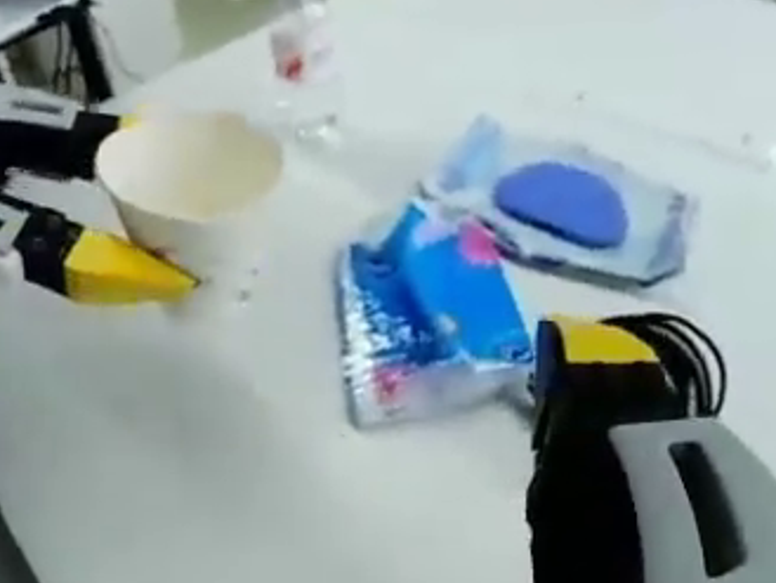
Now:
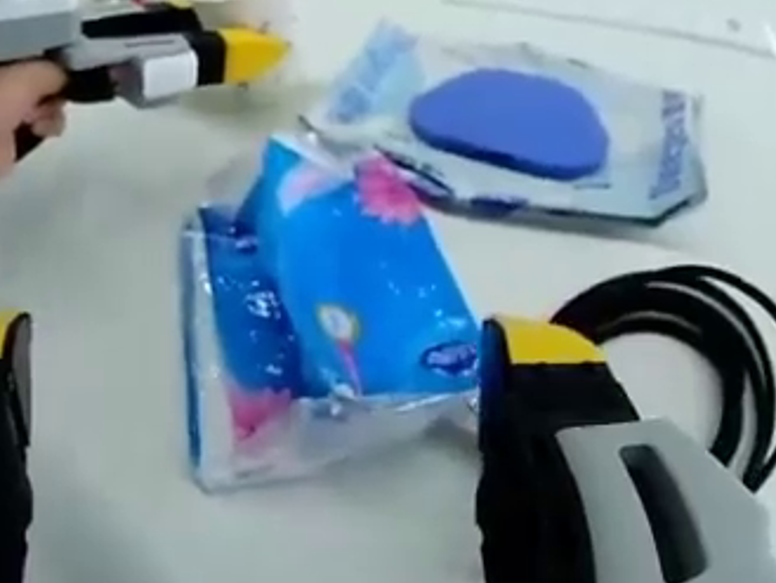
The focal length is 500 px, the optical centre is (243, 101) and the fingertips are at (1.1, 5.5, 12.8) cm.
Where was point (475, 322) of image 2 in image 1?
[529, 332]
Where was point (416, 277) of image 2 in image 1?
[495, 302]
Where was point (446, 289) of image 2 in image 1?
[512, 311]
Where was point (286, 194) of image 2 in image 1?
[415, 240]
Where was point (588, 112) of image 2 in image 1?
[618, 202]
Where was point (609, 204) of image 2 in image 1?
[620, 268]
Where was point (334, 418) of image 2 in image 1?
[454, 370]
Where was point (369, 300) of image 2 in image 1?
[466, 313]
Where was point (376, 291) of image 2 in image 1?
[470, 307]
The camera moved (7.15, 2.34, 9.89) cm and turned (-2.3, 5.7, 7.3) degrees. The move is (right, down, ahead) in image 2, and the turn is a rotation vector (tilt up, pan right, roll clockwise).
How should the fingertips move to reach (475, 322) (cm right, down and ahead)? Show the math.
In image 1: (529, 332)
Lens distortion: too large to triangulate
Estimated depth ≈ 15.3 cm
Right of the camera ≈ 8.3 cm
Down from the camera ≈ 7.9 cm
From the fingertips = (right, down, depth) - fingertips = (8.3, 7.9, 15.3) - (1.1, 5.5, 12.8) = (7.2, 2.4, 2.5) cm
If I closed now, would that point be between the fingertips? no
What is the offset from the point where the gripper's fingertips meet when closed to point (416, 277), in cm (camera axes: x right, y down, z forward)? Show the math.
In image 1: (495, 302)
Lens distortion: too large to triangulate
Estimated depth ≈ 17.6 cm
Right of the camera ≈ 6.6 cm
Down from the camera ≈ 6.8 cm
From the fingertips = (right, down, depth) - fingertips = (6.6, 6.8, 17.6) - (1.1, 5.5, 12.8) = (5.5, 1.3, 4.8) cm
If I closed now, would that point be between the fingertips? no
